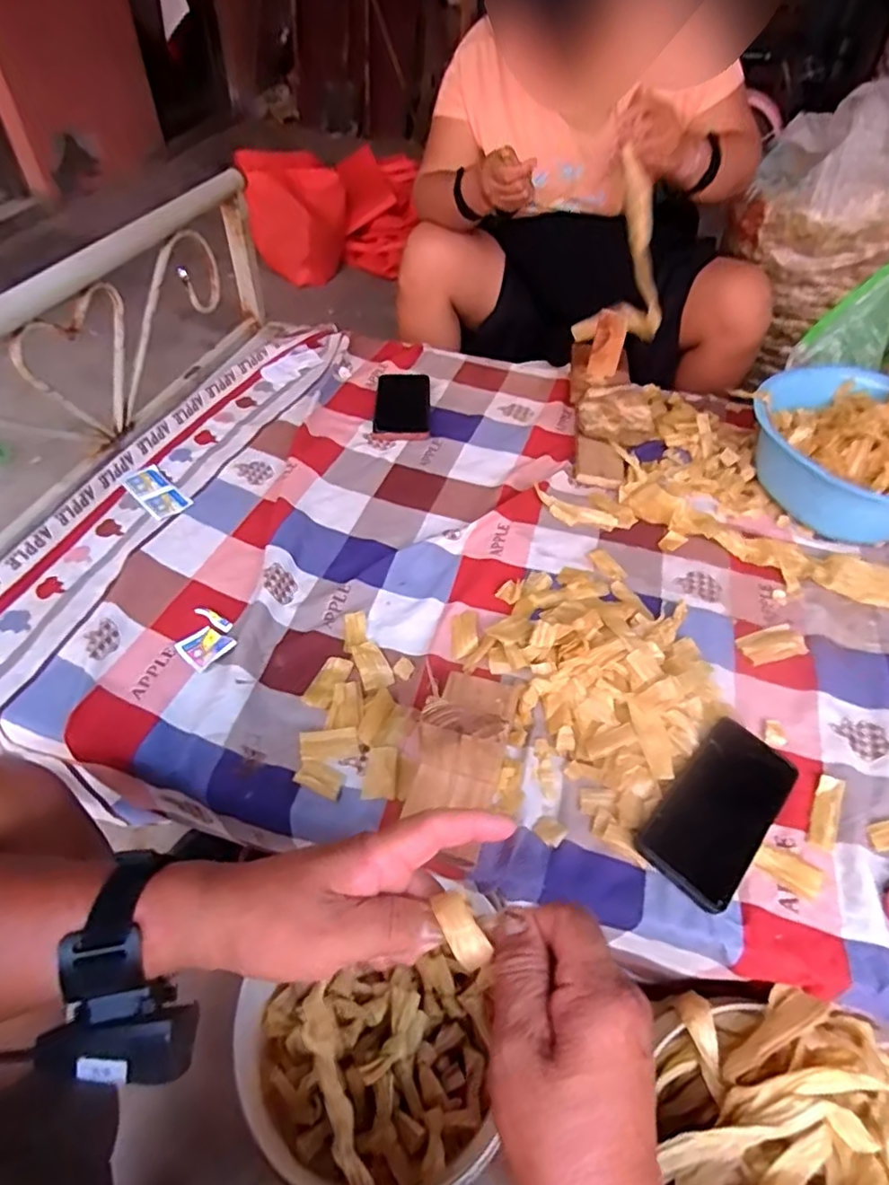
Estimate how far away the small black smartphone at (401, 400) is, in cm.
90.5
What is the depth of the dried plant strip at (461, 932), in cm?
29.7
